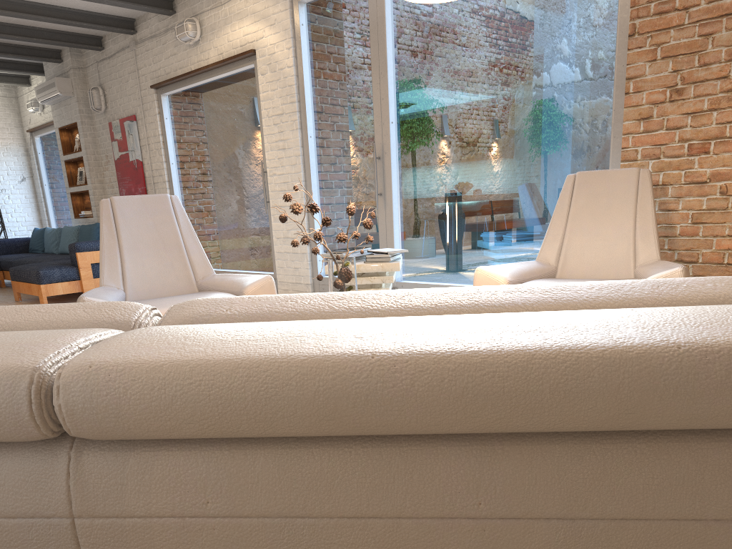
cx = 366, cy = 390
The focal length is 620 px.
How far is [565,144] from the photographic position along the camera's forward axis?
4057 mm

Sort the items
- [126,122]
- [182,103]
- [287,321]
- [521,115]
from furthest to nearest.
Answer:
[126,122] → [182,103] → [521,115] → [287,321]

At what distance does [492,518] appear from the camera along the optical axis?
66cm

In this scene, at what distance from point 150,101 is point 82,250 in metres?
2.01

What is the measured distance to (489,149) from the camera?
14.6ft

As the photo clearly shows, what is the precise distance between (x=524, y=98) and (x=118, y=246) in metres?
2.80

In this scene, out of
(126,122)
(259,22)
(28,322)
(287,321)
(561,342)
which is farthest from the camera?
(126,122)

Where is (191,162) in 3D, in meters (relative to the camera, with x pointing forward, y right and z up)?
(7.20, -2.02, 2.63)

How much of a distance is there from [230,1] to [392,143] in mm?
2424

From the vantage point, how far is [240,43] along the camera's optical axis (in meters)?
5.94

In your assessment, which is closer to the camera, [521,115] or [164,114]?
[521,115]

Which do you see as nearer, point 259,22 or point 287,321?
point 287,321

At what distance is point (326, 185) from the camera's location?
572 centimetres

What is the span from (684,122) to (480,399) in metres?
3.62

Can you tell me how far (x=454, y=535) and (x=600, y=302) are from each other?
1.25 ft

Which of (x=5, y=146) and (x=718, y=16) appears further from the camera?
(x=5, y=146)

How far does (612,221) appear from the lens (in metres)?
3.46

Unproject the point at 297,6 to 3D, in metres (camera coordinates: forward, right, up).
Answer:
(5.35, -0.59, 3.30)

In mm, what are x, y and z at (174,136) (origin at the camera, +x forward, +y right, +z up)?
(7312, -2244, 2986)

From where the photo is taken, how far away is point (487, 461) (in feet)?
2.14

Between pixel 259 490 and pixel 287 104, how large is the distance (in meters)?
5.73

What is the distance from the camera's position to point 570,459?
0.64 metres

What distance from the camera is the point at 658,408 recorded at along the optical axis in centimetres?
60
